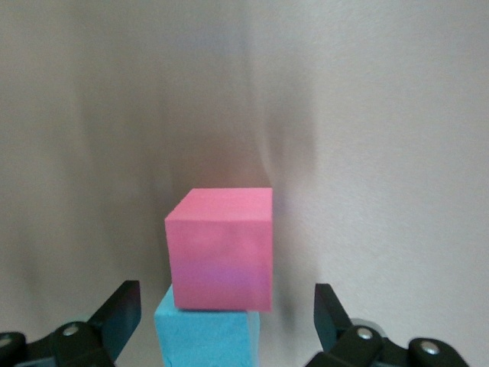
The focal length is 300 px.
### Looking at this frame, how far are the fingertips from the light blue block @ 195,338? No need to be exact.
4 centimeters from the fingertips.

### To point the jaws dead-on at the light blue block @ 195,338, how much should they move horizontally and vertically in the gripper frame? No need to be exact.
Go 2 centimeters to the left and 3 centimeters down.

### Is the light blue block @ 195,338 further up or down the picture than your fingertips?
The light blue block @ 195,338 is further down in the picture.

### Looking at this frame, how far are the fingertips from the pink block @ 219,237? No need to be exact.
3 centimeters from the fingertips.

